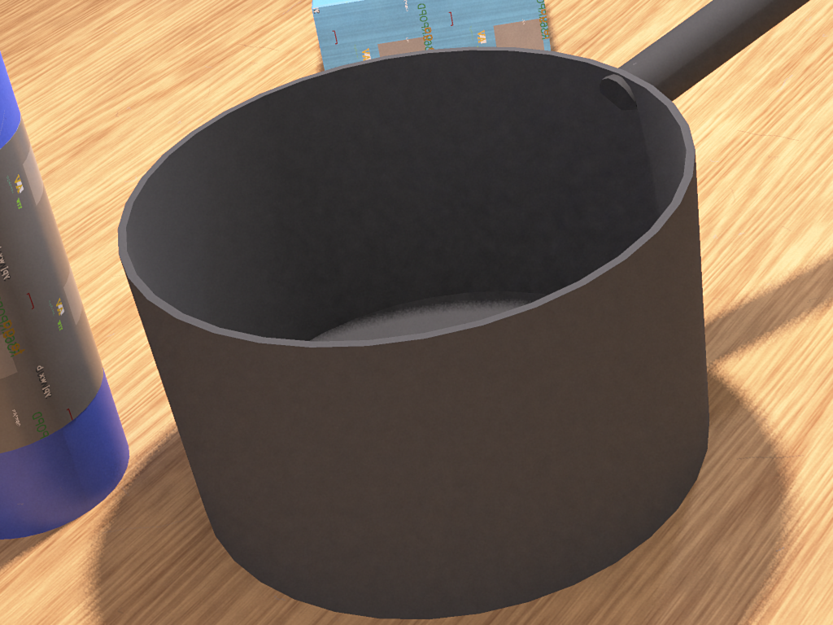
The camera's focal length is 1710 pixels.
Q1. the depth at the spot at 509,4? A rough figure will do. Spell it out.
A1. eight hundred fifty-nine millimetres

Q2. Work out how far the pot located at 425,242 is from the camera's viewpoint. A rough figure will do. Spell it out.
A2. seven hundred fourteen millimetres

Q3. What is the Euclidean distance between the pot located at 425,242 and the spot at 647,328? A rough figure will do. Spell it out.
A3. one hundred eighty-six millimetres

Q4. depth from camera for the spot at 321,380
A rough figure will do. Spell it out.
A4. five hundred eighteen millimetres

